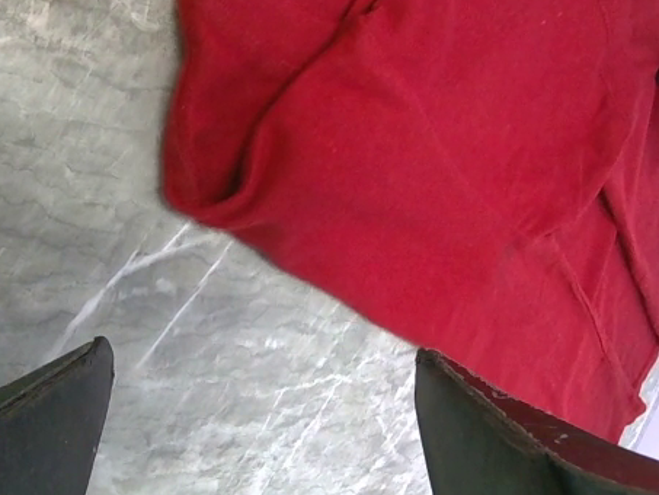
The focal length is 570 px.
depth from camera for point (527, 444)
Estimated at 3.4 inches.
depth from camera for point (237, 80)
Estimated at 7.2 inches.
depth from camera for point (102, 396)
Estimated at 5.3 inches.
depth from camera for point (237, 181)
Estimated at 7.6 inches.
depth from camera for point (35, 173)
Estimated at 6.2 inches.
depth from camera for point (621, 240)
Estimated at 17.9 inches.
